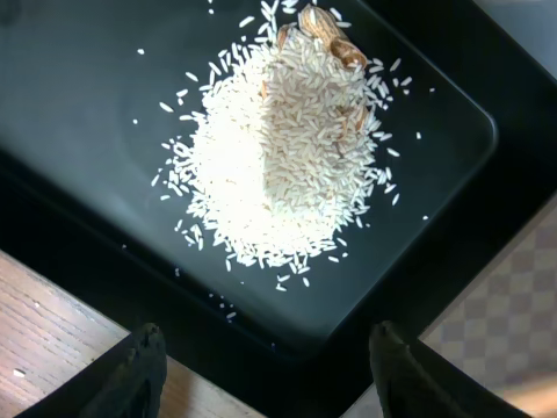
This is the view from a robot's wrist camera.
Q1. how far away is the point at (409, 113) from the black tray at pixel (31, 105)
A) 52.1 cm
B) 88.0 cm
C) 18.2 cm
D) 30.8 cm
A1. C

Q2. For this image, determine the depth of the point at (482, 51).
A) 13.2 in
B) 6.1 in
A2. B

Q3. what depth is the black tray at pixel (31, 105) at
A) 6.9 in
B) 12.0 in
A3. A

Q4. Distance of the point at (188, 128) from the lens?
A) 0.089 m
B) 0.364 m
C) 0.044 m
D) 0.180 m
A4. D

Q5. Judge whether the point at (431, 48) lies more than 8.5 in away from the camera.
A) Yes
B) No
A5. B

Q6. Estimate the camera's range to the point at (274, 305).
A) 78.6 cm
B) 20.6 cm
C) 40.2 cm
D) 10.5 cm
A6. B

